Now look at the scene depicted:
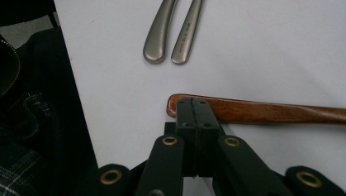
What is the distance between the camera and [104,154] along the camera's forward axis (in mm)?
115

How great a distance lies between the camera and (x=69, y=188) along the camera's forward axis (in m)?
0.193

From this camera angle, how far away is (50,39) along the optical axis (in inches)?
11.05

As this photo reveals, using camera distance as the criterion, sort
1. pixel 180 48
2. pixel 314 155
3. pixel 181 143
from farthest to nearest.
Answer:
pixel 180 48 → pixel 314 155 → pixel 181 143

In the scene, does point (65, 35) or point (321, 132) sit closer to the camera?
point (321, 132)

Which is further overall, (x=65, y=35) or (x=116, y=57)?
(x=65, y=35)

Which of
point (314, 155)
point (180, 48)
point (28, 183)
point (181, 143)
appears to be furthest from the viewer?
point (28, 183)

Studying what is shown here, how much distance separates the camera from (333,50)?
0.389 ft

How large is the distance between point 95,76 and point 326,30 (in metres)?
0.174

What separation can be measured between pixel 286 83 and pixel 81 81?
151mm

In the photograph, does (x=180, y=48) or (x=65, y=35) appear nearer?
(x=180, y=48)

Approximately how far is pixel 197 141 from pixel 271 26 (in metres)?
0.116

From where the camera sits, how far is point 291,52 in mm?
123

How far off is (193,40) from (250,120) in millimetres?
76

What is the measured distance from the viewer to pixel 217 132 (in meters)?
0.072

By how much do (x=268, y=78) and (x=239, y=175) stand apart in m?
0.087

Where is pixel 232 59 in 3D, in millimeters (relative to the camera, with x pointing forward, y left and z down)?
(129, -43, -28)

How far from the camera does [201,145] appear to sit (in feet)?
0.238

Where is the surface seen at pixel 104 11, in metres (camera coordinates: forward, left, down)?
(0.180, 0.069, -0.087)

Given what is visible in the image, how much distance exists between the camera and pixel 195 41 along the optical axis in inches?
5.61

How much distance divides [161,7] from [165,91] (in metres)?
0.088

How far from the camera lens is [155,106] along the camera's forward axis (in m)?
0.123

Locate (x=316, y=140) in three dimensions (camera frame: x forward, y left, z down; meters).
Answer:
(0.097, -0.078, 0.023)
